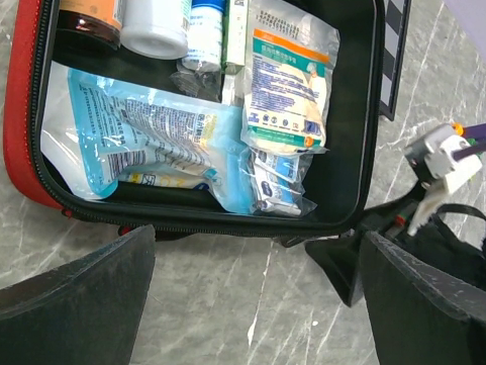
In the photo, the medicine kit at (126,135) is found to the left of the gripper.
